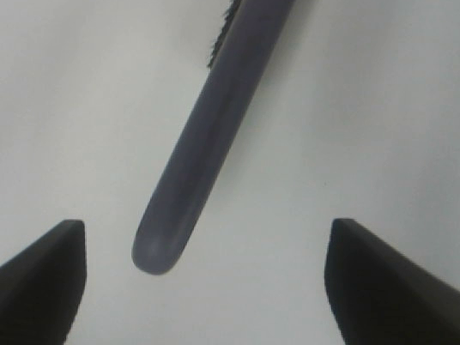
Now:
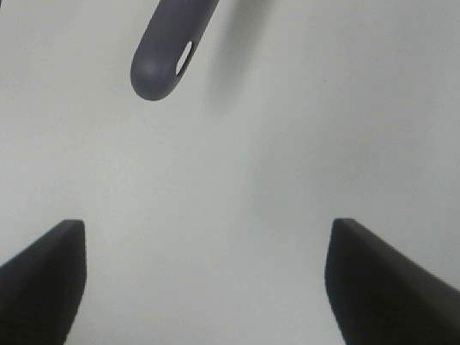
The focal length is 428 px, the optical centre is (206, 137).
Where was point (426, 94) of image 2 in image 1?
[426, 204]
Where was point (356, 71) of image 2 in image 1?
[357, 180]
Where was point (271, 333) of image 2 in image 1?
out of view
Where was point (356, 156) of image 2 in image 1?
hidden
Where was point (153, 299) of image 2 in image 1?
out of view
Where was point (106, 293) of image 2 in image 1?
out of view
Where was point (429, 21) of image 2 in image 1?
[432, 129]
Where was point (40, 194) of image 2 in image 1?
hidden
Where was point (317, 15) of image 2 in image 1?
[319, 120]
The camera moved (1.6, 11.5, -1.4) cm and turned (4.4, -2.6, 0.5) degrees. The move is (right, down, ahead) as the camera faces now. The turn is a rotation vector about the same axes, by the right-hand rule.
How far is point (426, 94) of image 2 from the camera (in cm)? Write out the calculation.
Same point in image 1: (426, 204)
Lens distortion: small
Without the rotation = (426, 204) rotated by (-4.4, 2.6, -0.5) degrees = (456, 238)
Parallax in y = 238 - 94 = 144 px
Pixels from centre = 238 - 137 = 101 px
Depth = (focal length * move down - pixels from centre * move ahead) / parallax = (428 * 11.5 - 101 * (-1.4)) / 144 = (4922 - (-141.4)) / 144 = 5063.4 / 144 = 35.2 cm
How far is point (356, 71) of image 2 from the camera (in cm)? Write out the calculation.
Same point in image 1: (357, 180)
Lens distortion: small
Without the rotation = (357, 180) rotated by (-4.4, 2.6, -0.5) degrees = (382, 213)
Parallax in y = 213 - 71 = 142 px
Pixels from centre = 213 - 137 = 76 px
Depth = (focal length * move down - pixels from centre * move ahead) / parallax = (428 * 11.5 - 76 * (-1.4)) / 142 = (4922 - (-106.4)) / 142 = 5028.4 / 142 = 35.4 cm
